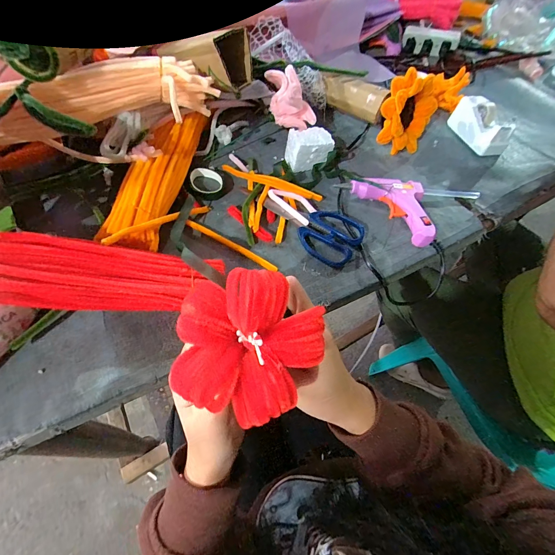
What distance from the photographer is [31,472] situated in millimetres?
819

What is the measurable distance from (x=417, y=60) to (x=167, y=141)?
1.868ft

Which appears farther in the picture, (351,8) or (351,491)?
(351,8)

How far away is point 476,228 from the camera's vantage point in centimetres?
41.2

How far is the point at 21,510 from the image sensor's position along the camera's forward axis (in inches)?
31.06

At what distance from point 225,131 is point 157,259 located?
0.27 m

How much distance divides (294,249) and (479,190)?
0.968 feet

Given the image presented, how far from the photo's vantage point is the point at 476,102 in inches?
18.67

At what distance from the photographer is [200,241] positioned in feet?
1.21

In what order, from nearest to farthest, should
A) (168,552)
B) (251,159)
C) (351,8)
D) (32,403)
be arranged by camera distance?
1. (168,552)
2. (32,403)
3. (251,159)
4. (351,8)

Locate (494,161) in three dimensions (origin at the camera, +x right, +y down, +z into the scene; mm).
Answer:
(339, -182, 467)

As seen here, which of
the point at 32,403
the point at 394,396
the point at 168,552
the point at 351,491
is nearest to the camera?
the point at 168,552

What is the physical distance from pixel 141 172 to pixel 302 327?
0.30 m

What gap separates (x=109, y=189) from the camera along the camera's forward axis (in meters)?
0.40

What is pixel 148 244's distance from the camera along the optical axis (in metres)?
0.33

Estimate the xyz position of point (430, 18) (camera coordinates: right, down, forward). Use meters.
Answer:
(0.341, -0.576, 0.662)

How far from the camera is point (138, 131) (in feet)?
1.23

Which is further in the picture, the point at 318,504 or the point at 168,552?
the point at 318,504

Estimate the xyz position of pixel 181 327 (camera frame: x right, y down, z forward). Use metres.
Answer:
(-0.060, 0.031, 0.187)

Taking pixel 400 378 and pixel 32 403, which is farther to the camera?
pixel 400 378

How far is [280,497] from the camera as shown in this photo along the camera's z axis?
36.4cm

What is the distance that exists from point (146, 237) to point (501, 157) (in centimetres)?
54.3

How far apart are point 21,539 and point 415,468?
3.462 ft
